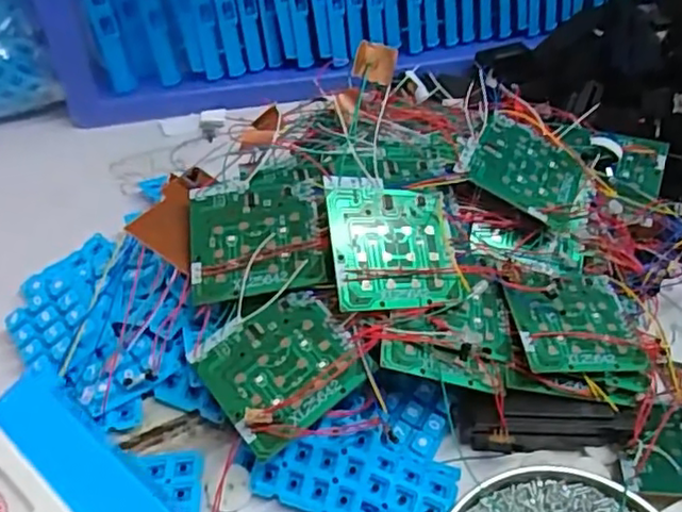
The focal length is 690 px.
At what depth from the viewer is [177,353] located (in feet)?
1.309

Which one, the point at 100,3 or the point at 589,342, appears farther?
the point at 100,3

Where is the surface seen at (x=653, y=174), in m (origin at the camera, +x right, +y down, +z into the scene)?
(0.213, -0.056, 0.456)

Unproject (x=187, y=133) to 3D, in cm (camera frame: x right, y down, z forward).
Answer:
(-12.4, -10.0, 57.0)

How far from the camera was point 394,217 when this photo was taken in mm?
376

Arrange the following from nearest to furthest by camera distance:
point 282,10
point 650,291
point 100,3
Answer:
1. point 650,291
2. point 100,3
3. point 282,10

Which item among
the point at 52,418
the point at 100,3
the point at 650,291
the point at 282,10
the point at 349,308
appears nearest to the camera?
the point at 52,418

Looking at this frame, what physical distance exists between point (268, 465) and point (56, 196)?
0.907 ft

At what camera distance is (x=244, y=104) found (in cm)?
59.5

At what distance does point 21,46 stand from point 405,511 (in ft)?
1.452

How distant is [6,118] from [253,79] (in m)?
0.197

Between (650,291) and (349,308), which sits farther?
(650,291)

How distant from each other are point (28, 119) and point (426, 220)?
0.362 meters

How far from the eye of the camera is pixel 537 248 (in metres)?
0.411

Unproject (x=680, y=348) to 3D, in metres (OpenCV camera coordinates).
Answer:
(0.223, 0.061, 0.441)

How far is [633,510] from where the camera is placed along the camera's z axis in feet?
1.124

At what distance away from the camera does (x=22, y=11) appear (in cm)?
54.1

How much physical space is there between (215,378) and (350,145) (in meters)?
0.154

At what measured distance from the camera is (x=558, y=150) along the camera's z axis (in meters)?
0.437

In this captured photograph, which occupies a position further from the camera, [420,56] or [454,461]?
[420,56]

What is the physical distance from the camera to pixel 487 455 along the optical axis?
1.265 ft

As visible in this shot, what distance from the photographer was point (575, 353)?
36.6 cm

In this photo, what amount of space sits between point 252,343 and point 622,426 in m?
0.204
